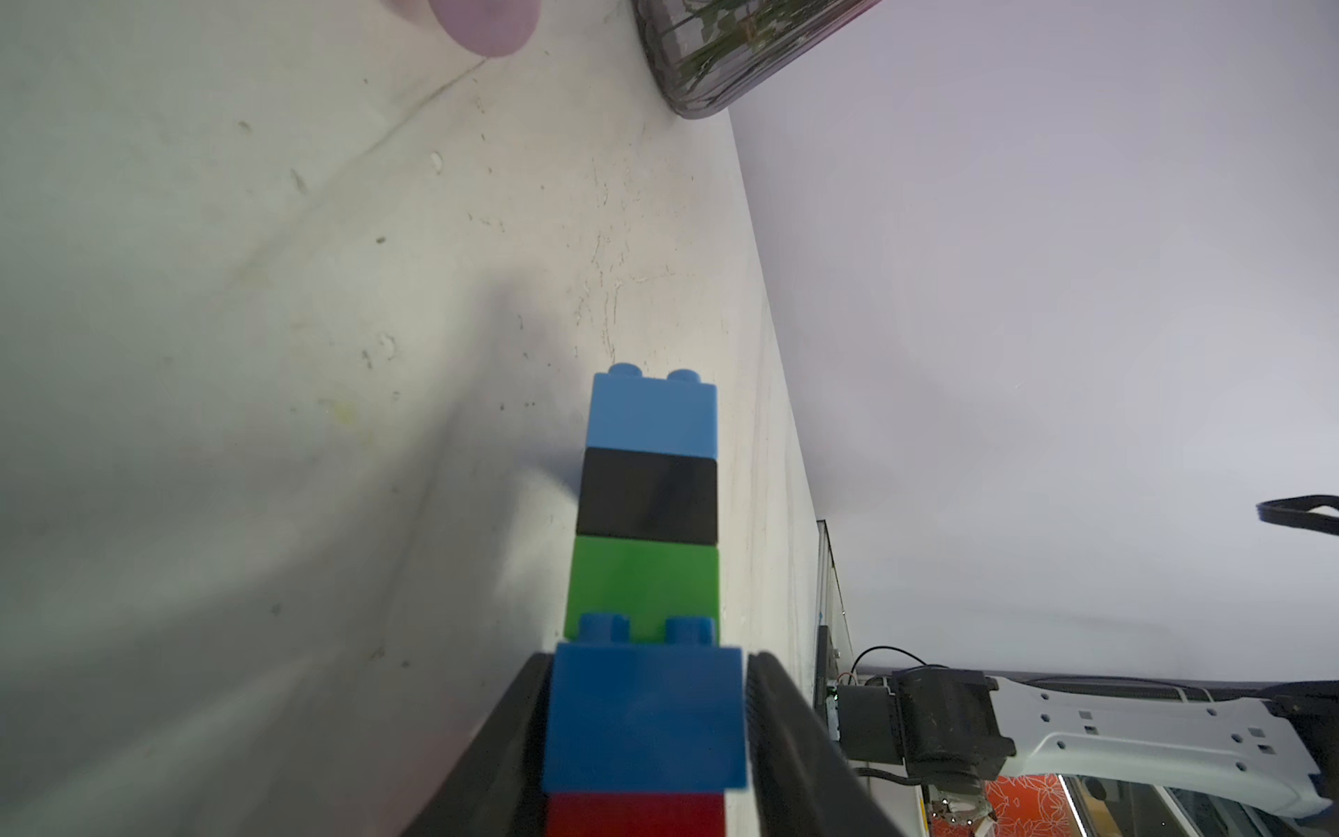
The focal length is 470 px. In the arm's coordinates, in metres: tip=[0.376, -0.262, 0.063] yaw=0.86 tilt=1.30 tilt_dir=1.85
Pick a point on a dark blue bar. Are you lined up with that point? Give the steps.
Dark blue bar: at (645, 716)
Going straight down, the gripper lands at: (494, 676)
Offset right in the image ≈ -0.019 m, ignoring height (the point only appears right of the landing spot because of the viewpoint)
Offset up in the image ≈ -0.004 m
Image right, in the arm's axes = (cos(yaw), sin(yaw)) = (cos(0.86), sin(0.86)) = (0.652, 0.758)
Image up, in the arm's axes = (-sin(yaw), cos(yaw)) = (-0.758, 0.652)
Move = offset right · image right + offset up · image up = -0.019 · (0.652, 0.758) + (-0.004) · (-0.758, 0.652) = (-0.009, -0.017) m
New position = tip + move = (0.376, -0.262) + (-0.009, -0.017) = (0.367, -0.279) m
Distance to move = √((-0.009)² + (-0.017)²) = 0.019 m
Lined up (within 0.02 m)? 0.019 < 0.02, so yes
